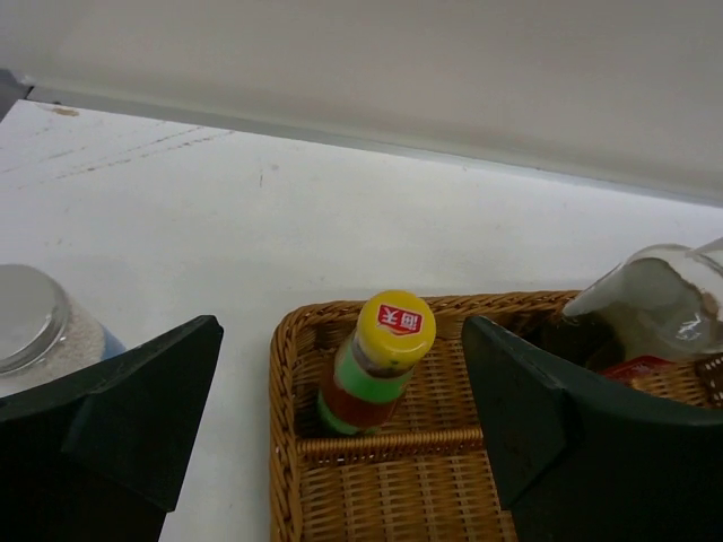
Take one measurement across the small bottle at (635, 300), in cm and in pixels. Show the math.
Physical span ≈ 6.2 cm
Endpoints: (624, 263), (657, 370)
Span in pixels = √((657 − 624)² + (370 − 263)²) = 112 px
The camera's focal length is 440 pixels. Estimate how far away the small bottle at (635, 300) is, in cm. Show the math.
Distance from the camera = focal length × physical span ÷ span in pixels = 440 × 6.2 ÷ 112 = 24.4 cm
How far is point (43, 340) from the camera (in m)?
0.22
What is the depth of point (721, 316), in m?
0.22
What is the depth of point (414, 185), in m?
0.48
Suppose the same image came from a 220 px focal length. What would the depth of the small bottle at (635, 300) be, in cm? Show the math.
Distance from the camera = focal length × physical span ÷ span in pixels = 220 × 6.2 ÷ 112 = 12.2 cm
